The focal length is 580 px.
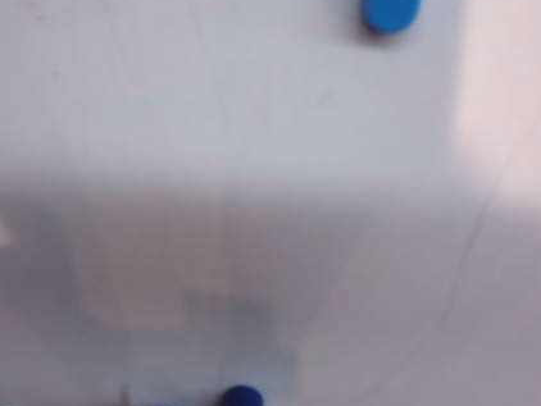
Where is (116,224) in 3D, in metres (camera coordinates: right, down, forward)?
(-0.021, 0.003, 0.078)

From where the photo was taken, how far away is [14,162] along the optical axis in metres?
0.075

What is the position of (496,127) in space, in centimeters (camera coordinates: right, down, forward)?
(2.8, -1.0, 7.4)

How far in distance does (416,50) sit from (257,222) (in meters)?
0.029

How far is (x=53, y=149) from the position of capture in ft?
0.243

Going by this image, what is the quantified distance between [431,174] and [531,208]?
0.56 inches

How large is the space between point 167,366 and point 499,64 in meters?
0.061

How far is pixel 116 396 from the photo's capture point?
0.088 m

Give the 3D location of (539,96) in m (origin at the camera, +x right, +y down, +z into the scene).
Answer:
(0.033, -0.013, 0.073)

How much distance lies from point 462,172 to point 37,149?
0.055 m

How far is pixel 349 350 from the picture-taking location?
0.282 feet

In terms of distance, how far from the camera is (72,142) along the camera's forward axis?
0.241 ft

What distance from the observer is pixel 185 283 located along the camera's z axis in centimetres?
8.1

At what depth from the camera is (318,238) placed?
0.079 meters

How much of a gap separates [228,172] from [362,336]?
3.2 cm

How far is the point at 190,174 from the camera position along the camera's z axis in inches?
2.95

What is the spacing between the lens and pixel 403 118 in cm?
7.4

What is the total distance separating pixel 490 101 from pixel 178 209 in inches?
1.64
